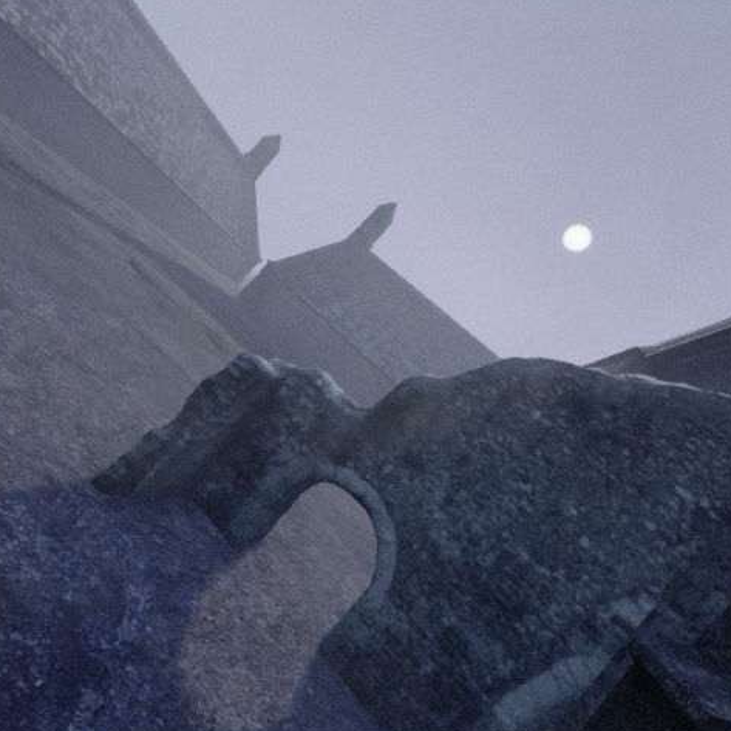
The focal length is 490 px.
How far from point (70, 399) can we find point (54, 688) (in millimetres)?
3223

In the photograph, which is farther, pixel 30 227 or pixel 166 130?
pixel 166 130

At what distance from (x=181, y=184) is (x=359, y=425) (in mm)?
31434

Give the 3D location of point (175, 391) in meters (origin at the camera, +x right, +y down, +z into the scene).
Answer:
(-3.09, 0.40, 7.99)

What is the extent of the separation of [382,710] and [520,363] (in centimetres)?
355

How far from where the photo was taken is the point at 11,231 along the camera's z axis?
824 centimetres

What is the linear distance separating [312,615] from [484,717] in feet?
6.19

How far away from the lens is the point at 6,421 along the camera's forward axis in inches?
163

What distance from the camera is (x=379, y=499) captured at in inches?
204

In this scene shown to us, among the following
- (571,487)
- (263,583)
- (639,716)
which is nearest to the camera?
(639,716)

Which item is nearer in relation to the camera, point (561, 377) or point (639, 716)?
point (639, 716)

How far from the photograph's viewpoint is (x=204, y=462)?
207 inches

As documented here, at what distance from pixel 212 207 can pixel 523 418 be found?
35979mm

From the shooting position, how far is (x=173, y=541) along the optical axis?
4616 mm

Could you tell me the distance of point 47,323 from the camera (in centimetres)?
631

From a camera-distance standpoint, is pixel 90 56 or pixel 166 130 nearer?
pixel 90 56

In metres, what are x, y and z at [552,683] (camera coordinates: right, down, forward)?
(1.64, 2.78, 4.61)

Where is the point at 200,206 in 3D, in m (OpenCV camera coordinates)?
(-11.73, -11.35, 34.01)

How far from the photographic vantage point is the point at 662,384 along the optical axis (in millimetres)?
5136

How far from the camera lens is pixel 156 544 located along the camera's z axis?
438cm

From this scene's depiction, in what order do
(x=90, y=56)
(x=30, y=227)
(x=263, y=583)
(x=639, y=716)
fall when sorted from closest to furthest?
(x=639, y=716) → (x=263, y=583) → (x=30, y=227) → (x=90, y=56)

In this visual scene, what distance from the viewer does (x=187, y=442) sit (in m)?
4.61

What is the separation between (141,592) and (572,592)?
12.1ft
